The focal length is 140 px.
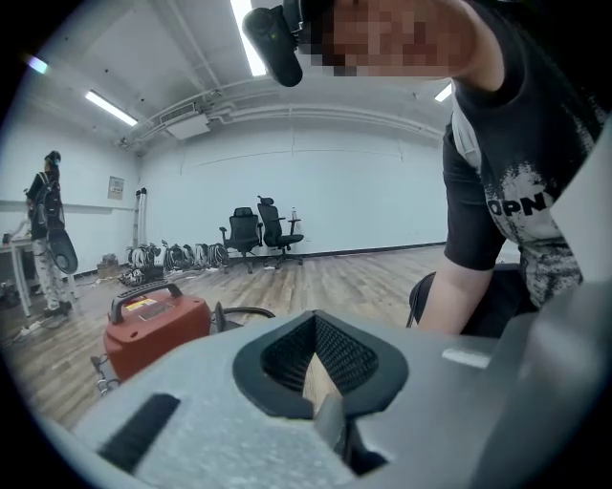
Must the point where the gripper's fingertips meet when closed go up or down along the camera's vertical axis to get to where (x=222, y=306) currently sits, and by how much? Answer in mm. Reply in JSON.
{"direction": "down", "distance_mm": 456}

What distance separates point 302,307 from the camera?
3.304ft

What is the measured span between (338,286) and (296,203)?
6.179 ft

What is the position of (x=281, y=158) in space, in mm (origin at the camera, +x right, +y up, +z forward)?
(-596, 1717, 2636)

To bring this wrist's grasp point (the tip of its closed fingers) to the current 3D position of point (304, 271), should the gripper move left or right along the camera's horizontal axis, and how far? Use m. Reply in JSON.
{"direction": "left", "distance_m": 0.096}

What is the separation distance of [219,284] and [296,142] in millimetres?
2913

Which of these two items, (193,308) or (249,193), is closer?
(193,308)

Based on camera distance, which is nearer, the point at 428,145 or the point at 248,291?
the point at 248,291

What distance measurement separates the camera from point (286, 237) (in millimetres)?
2306

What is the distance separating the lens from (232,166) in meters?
2.58

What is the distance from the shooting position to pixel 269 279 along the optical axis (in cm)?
164.4

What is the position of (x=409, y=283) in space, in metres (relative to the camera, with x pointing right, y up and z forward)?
(0.933, -0.382, 1.192)

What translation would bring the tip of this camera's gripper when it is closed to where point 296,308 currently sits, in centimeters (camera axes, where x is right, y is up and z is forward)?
(-11.1, -42.2, 87.3)

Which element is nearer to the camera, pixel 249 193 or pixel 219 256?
pixel 219 256

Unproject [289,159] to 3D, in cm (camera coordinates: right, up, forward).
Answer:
(-44.0, 167.1, 264.8)

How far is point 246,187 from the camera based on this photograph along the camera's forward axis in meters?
2.63

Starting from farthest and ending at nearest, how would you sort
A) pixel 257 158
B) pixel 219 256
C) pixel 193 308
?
pixel 257 158
pixel 219 256
pixel 193 308

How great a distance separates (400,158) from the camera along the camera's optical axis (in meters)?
2.77

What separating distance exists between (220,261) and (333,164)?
2850mm

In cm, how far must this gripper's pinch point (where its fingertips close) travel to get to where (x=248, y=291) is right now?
140.7

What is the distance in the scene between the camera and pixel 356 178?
2749mm

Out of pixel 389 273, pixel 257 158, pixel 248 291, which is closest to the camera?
pixel 248 291

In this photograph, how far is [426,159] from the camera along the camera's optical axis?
2.79m

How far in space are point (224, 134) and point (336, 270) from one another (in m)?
3.67

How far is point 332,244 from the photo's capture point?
2.82 m

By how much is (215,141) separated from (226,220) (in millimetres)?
1874

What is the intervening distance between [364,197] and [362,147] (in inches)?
45.34
